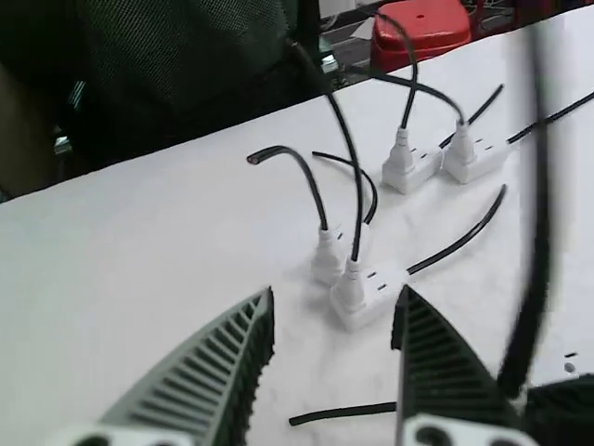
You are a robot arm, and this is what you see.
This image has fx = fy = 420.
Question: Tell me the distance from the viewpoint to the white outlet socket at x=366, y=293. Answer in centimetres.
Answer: roughly 26.4 centimetres

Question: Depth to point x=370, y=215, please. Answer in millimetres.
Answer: roughly 302 millimetres

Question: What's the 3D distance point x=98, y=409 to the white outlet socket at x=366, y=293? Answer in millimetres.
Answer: roughly 175 millimetres

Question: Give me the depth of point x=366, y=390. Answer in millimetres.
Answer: roughly 237 millimetres

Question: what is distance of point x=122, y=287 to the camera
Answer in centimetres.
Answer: roughly 29.7 centimetres

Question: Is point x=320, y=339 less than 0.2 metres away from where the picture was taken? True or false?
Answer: false

